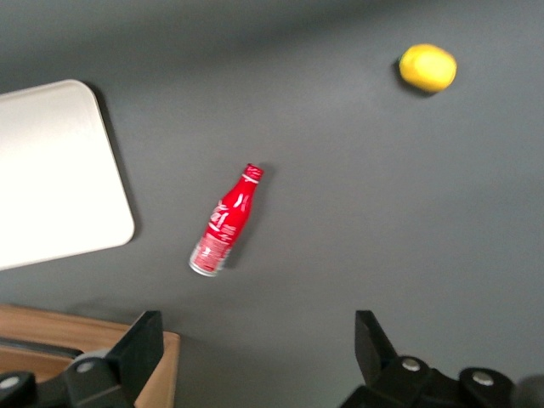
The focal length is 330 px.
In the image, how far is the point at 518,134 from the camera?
50.2 cm

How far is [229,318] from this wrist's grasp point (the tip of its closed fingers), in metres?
0.441

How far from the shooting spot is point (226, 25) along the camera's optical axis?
47.6cm

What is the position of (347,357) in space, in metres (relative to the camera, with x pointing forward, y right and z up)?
(0.579, 0.127, -0.272)

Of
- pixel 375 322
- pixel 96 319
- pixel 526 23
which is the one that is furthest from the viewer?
pixel 96 319

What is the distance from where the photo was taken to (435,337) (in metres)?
0.571

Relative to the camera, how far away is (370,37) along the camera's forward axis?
18.79 inches

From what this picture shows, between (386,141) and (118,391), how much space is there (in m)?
0.495

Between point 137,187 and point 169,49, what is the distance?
21.6 cm

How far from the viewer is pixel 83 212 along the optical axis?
0.529m

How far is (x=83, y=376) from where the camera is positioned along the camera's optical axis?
9.4cm

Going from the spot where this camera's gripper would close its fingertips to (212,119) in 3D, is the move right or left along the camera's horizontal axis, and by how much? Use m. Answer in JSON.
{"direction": "left", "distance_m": 0.087}

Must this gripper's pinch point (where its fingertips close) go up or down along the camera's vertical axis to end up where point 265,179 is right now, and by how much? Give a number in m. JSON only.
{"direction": "up", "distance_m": 0.093}

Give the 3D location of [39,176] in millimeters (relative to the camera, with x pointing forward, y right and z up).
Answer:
(520, -379, 45)

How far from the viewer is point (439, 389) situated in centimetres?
9.0

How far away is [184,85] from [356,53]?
0.855ft

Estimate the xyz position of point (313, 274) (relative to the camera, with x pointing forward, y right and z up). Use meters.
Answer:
(0.550, 0.063, -0.118)

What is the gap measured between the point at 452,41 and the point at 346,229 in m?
0.322

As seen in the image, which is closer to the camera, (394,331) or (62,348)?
(62,348)

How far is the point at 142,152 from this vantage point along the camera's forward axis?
513 millimetres

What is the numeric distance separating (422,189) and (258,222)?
266 mm

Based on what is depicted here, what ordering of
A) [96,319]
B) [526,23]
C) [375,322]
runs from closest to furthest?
1. [375,322]
2. [526,23]
3. [96,319]

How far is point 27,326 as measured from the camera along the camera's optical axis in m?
0.530

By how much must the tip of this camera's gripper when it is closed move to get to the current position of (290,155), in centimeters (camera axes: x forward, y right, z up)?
(35.7, 3.2, 12.9)

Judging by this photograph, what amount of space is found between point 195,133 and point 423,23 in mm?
375

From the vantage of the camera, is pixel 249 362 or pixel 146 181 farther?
pixel 249 362

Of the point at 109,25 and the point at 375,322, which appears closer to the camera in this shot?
the point at 375,322
